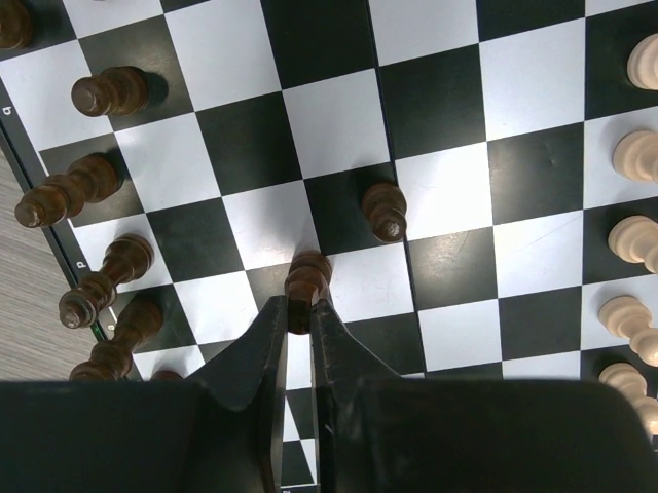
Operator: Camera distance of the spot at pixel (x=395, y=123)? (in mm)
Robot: 153 mm
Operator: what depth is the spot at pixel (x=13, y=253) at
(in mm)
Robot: 196 mm
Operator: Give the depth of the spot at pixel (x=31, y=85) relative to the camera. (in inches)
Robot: 5.9 in
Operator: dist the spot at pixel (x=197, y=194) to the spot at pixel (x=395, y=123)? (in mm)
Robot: 76 mm
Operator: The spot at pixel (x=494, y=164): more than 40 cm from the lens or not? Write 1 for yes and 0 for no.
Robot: 0
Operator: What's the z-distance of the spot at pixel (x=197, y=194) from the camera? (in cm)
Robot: 16.5 cm
